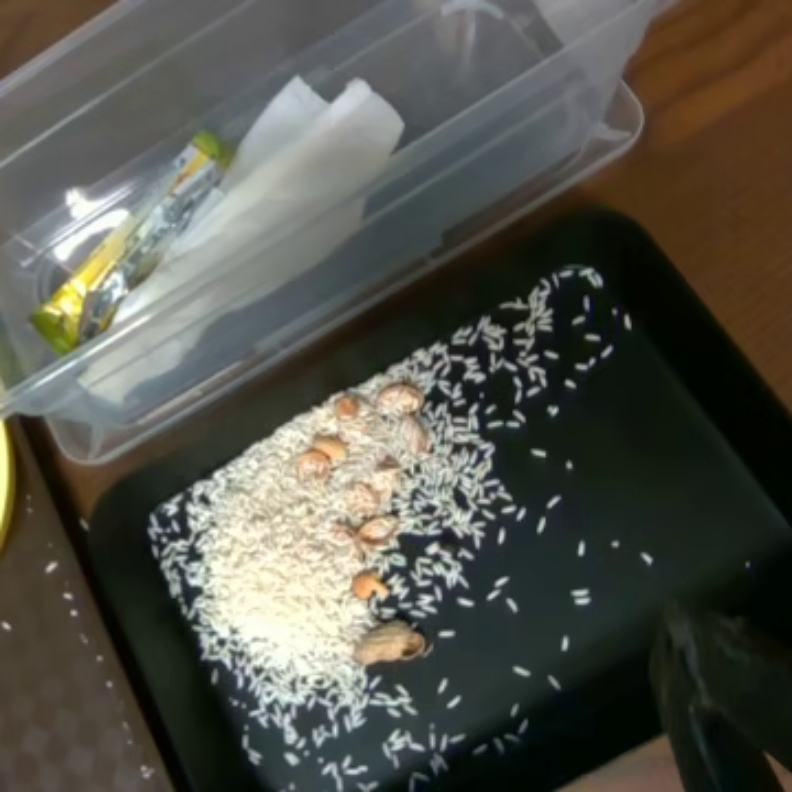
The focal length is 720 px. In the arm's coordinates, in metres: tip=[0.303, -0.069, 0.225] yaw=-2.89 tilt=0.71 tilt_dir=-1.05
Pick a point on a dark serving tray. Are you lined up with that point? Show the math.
Dark serving tray: pixel (702, 485)
Where the gripper would land if it went straight down: (411, 601)
Error right in the picture ≈ 0.123 m
Error up in the picture ≈ 0.048 m
Picture right, in the arm's axes = (cos(yaw), sin(yaw)) = (cos(-2.89), sin(-2.89)) = (-0.969, -0.249)
Picture up, in the arm's axes = (-sin(yaw), cos(yaw)) = (0.249, -0.969)
Move = error right × picture right + error up × picture up = 0.123 × (-0.969, -0.249) + 0.048 × (0.249, -0.969) = (-0.107, -0.077) m
Goal = tip + move = (0.303, -0.069) + (-0.107, -0.077) = (0.196, -0.146) m
Length of the move = √((-0.107)² + (-0.077)²) = 0.132 m
Lined up (within 0.02 m)? 0.132 ≥ 0.02, so no
